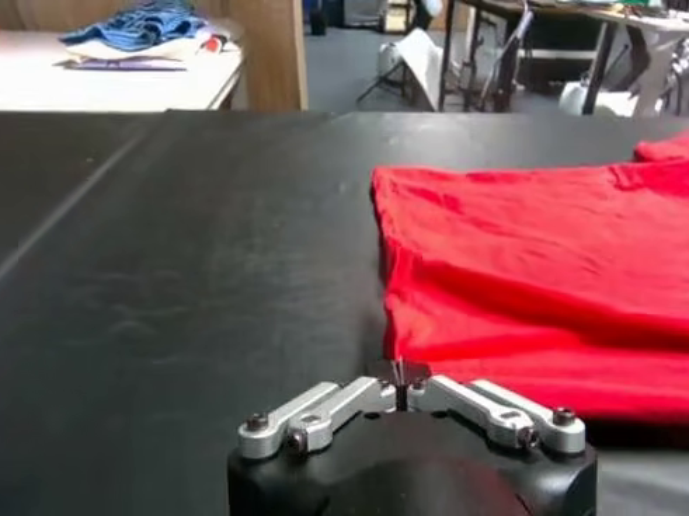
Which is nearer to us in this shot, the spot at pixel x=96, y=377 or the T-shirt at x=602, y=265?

spot at pixel x=96, y=377

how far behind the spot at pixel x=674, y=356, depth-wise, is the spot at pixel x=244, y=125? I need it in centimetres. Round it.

34

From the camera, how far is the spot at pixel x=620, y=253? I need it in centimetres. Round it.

33

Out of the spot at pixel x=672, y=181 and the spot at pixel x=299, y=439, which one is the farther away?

spot at pixel x=672, y=181

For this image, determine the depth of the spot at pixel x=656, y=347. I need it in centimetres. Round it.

25

